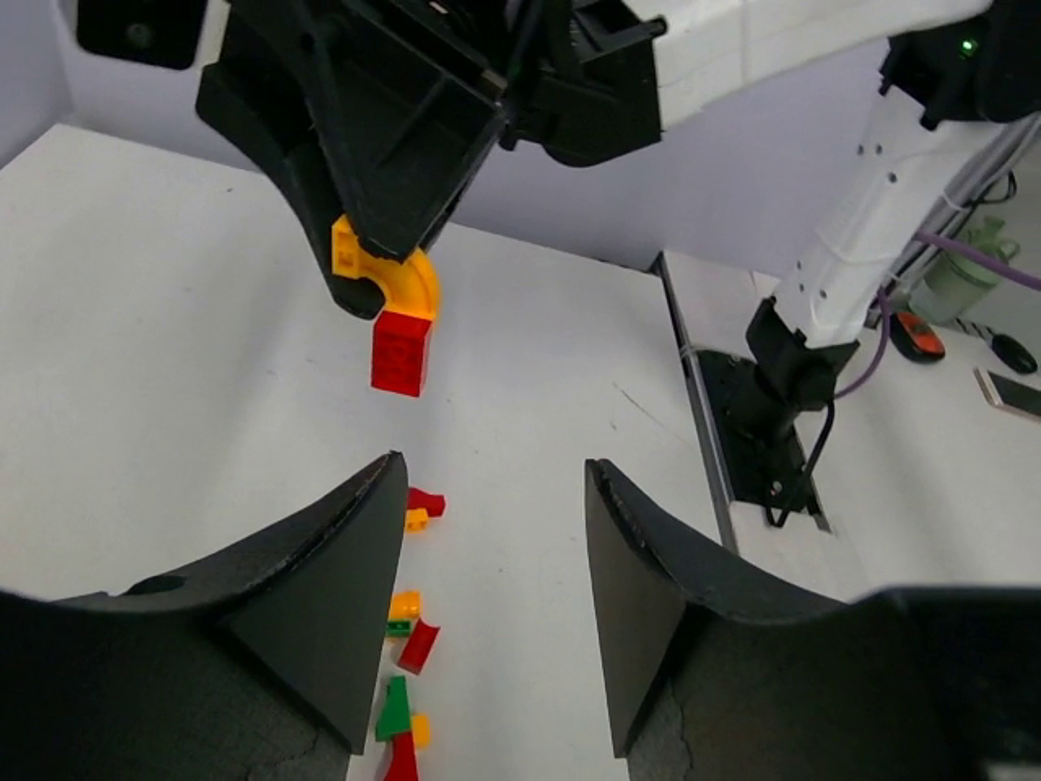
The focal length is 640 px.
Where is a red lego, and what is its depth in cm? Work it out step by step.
Pixel: (399, 334)
Opposite edges: (393, 392), (404, 316)
Size in pixels = √((404 − 393)² + (392 − 316)²) = 77 px
Real size ≈ 2.5 cm
Distance from the camera = focal length × real size ÷ size in pixels = 640 × 2.5 ÷ 77 = 20.8 cm
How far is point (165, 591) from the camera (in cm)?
7.1
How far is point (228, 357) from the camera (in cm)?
52.5
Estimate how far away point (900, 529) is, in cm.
63.2
